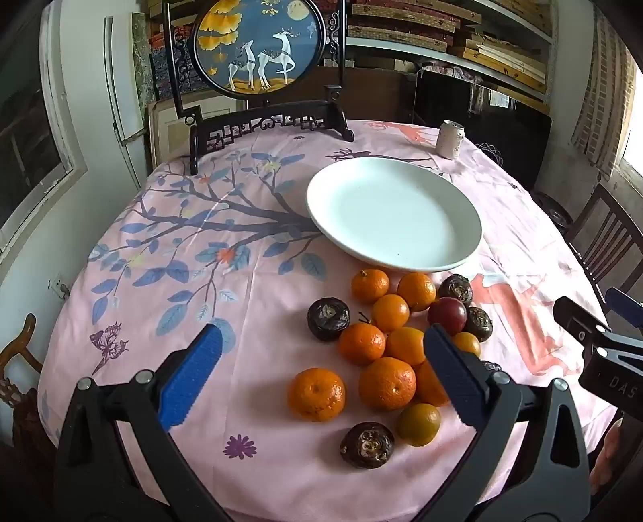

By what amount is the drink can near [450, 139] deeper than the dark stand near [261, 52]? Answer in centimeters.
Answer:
Approximately 9.5 cm
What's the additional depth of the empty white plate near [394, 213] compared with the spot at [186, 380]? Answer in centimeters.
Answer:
Approximately 27.4 cm
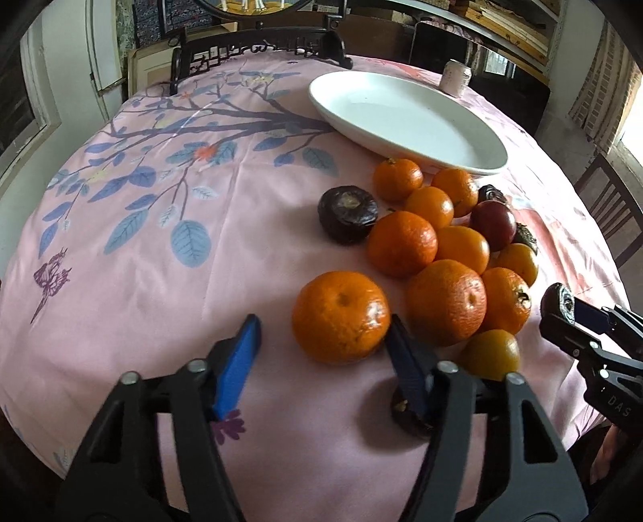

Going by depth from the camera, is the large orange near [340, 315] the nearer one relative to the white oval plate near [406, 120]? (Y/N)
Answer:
Y
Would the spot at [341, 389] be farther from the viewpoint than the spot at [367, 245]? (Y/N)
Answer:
N
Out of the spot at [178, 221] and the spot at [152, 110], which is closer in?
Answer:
The spot at [178, 221]
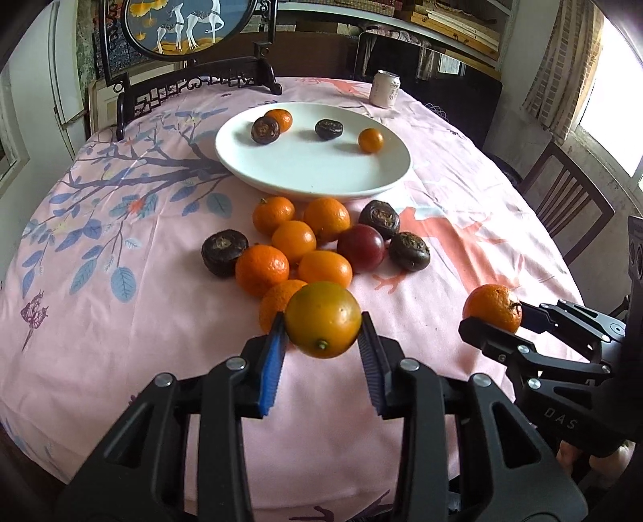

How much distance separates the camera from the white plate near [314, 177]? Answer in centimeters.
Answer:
Approximately 27.3 cm
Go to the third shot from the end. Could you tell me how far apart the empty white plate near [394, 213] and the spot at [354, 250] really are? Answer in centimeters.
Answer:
Approximately 12.9 cm
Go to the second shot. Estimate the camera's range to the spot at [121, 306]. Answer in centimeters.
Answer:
Approximately 11.2 cm
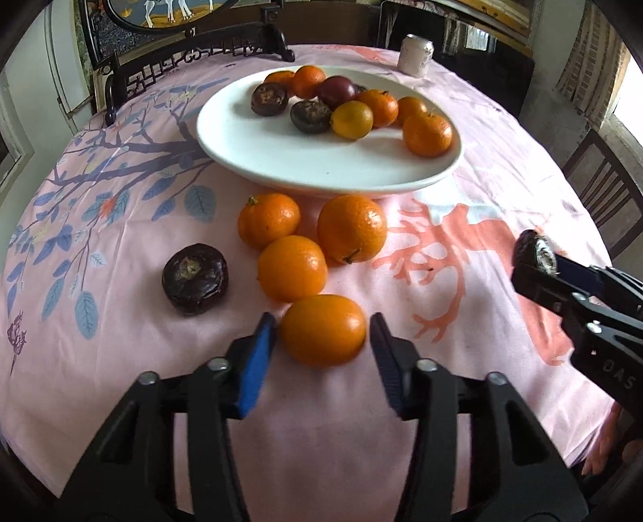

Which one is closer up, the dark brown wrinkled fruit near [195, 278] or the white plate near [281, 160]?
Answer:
The dark brown wrinkled fruit
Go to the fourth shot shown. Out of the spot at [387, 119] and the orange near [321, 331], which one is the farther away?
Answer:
The spot at [387, 119]
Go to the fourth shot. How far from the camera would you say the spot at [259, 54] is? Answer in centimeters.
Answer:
Approximately 38.9 cm
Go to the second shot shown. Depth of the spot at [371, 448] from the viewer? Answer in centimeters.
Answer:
Approximately 8.7 cm
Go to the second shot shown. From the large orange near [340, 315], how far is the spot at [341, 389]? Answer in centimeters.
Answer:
Approximately 4.1 cm
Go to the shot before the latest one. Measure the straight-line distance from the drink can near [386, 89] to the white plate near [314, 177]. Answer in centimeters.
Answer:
Approximately 37.7 cm
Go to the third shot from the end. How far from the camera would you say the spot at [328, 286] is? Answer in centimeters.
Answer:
Approximately 10.5 cm
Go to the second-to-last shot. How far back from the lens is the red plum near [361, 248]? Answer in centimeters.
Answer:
Approximately 19.1 cm
